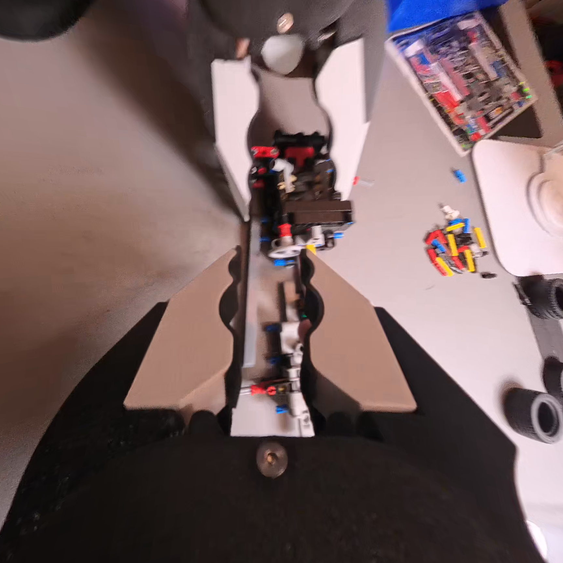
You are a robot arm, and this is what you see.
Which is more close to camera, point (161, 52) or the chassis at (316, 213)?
the chassis at (316, 213)
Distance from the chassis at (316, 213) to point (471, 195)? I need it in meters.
0.235 m
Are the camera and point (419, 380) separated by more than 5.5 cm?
yes
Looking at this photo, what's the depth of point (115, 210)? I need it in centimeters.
18.7 cm
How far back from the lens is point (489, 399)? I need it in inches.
10.3 in
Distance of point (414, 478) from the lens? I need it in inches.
1.9 in
